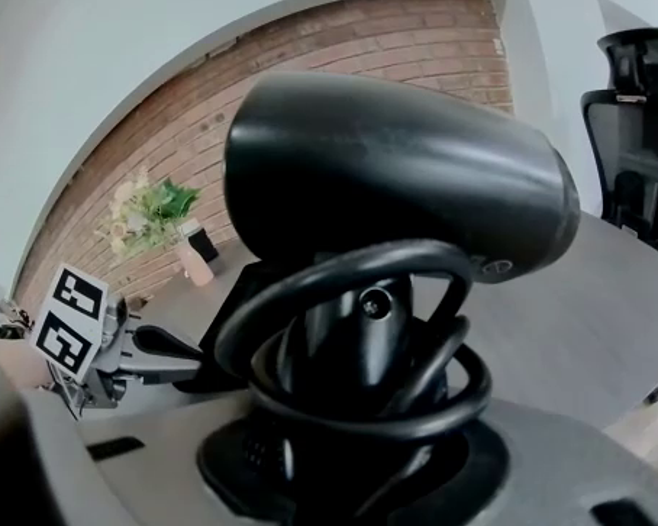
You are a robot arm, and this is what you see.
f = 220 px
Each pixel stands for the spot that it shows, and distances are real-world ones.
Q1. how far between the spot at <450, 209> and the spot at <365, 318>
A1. about 43 mm

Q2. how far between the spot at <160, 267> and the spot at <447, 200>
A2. about 1304 mm

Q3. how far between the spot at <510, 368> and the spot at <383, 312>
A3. about 169 mm

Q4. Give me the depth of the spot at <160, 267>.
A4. about 997 mm

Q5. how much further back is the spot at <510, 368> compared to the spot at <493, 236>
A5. about 77 mm

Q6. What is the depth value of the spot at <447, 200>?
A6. about 57 mm

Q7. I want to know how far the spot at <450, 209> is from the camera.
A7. about 58 mm

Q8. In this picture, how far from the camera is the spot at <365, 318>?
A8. about 69 mm

